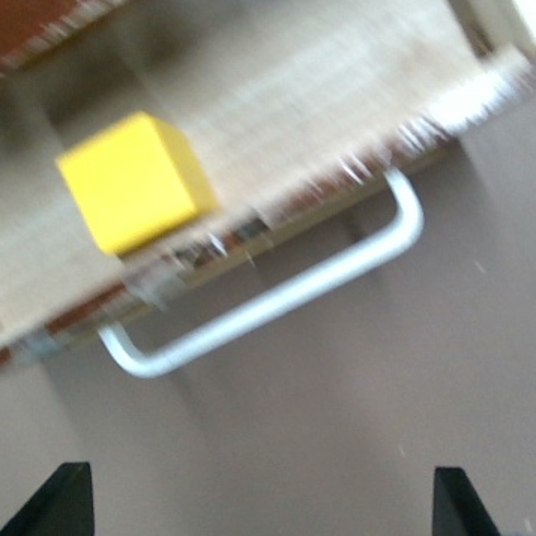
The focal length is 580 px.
**Question:** If I draw an arrow from the gripper to the yellow block at x=134, y=177, does it point right or left? Return JSON.
**Answer:** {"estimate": "left"}

**Question:** In an image editor, if I drag the gripper horizontally until it overlaps the yellow block at x=134, y=177, which direction, left or right, do I drag? Return JSON.
**Answer:** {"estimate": "left"}

